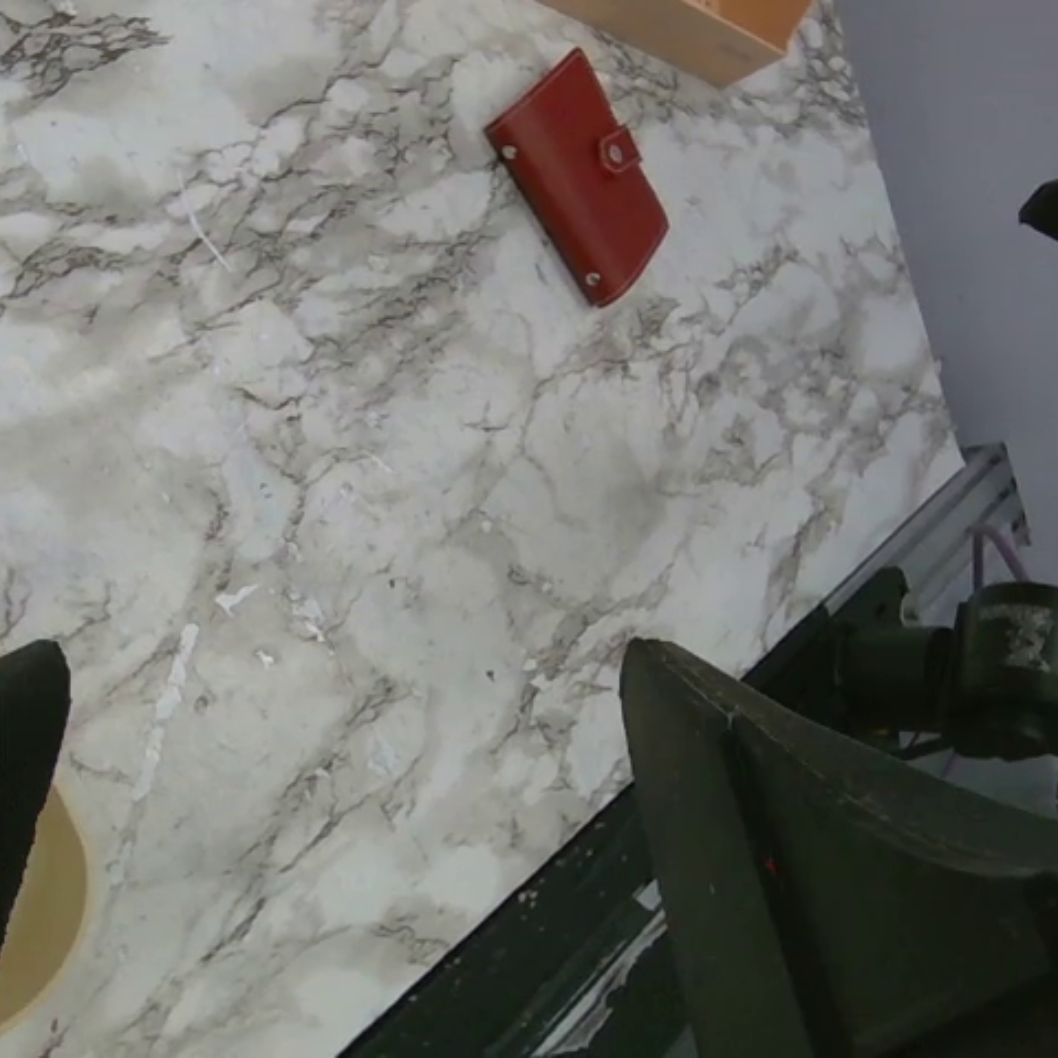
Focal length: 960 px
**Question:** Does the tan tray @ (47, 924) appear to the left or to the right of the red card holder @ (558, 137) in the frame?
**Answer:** Left

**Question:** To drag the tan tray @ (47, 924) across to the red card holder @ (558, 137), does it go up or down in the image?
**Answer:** Up

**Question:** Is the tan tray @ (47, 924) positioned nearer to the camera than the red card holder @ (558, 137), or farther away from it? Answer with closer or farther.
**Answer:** Closer

